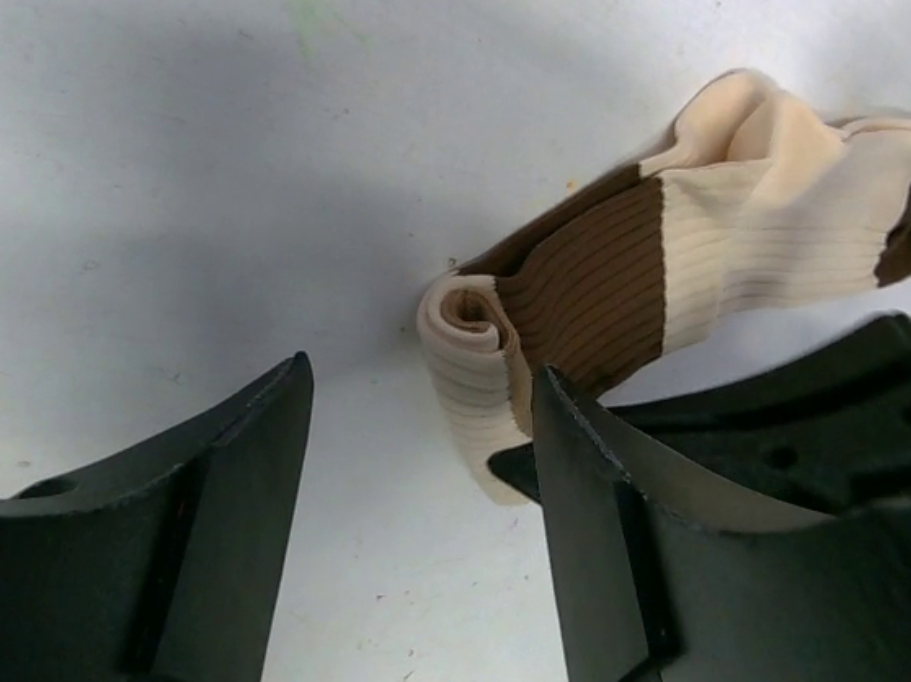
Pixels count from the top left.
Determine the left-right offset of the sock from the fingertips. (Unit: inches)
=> right 4.4
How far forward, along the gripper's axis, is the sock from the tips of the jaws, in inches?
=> 3.2
